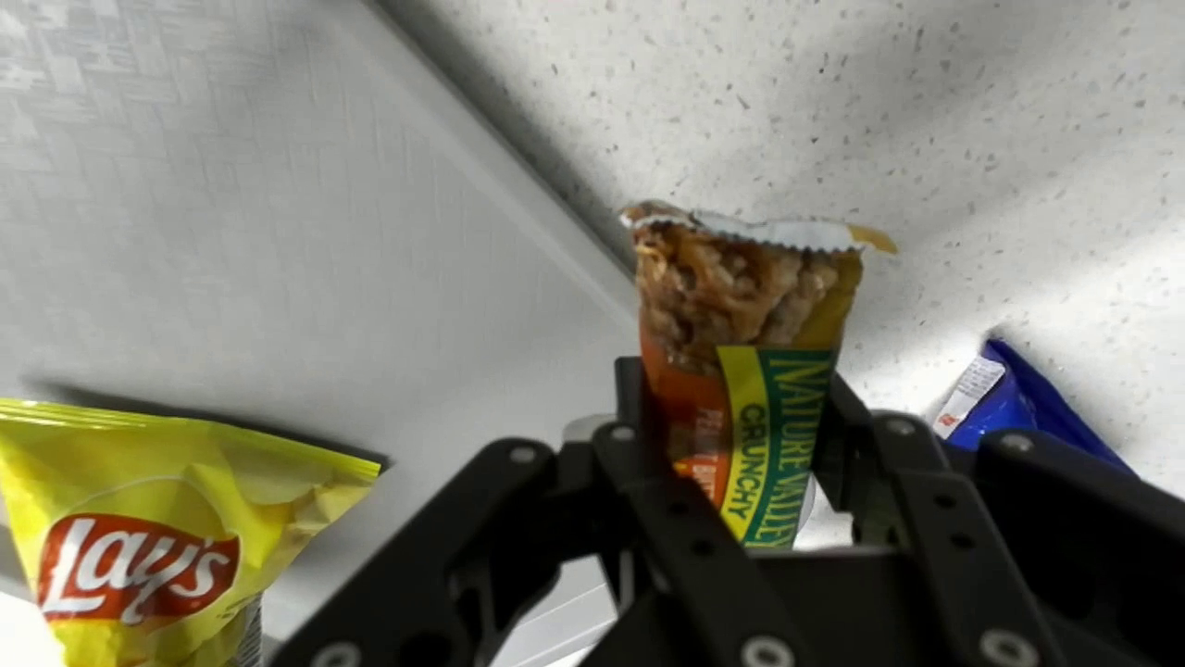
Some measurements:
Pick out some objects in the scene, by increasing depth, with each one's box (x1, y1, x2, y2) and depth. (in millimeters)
1. yellow chip bag: [0, 399, 380, 667]; 213 mm
2. blue snack package: [933, 339, 1134, 473]; 258 mm

